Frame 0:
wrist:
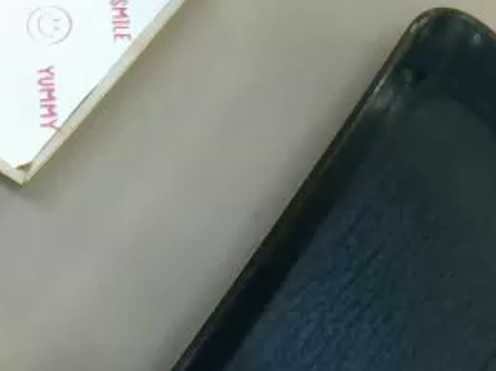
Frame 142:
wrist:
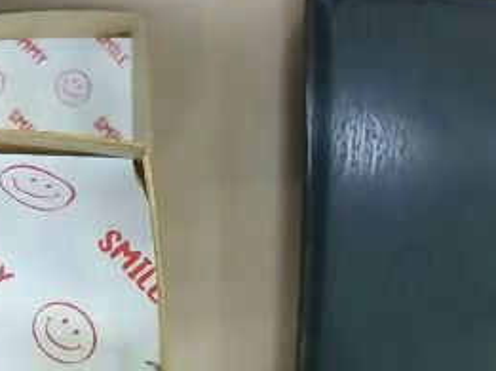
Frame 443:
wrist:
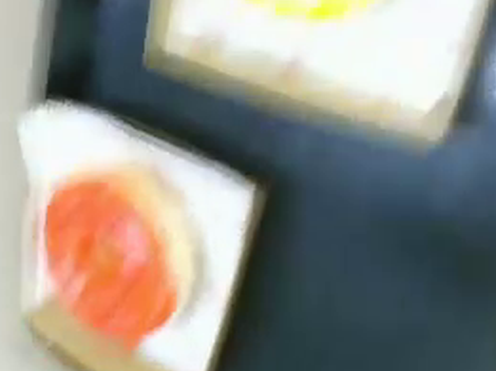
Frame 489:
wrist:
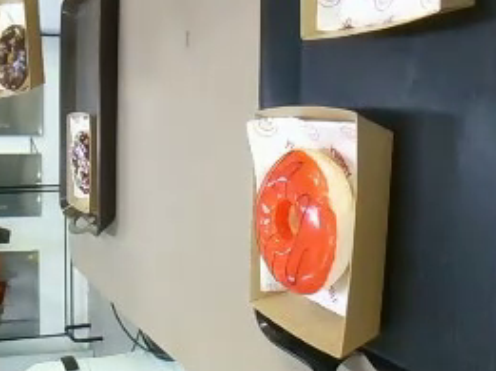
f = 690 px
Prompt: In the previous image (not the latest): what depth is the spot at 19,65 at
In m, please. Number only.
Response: 0.401

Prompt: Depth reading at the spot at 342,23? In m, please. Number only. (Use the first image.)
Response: 0.302

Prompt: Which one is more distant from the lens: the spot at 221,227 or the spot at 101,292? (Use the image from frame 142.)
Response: spot at 221,227

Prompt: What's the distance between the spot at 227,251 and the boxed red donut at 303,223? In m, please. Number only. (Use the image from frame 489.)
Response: 0.206

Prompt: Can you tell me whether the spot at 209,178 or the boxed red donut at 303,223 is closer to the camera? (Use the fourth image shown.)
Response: boxed red donut at 303,223

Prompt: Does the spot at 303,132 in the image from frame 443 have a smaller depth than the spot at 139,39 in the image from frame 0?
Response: nope

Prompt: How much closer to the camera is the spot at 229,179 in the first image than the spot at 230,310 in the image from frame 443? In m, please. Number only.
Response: 0.056

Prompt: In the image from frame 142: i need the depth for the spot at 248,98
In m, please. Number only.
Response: 0.356

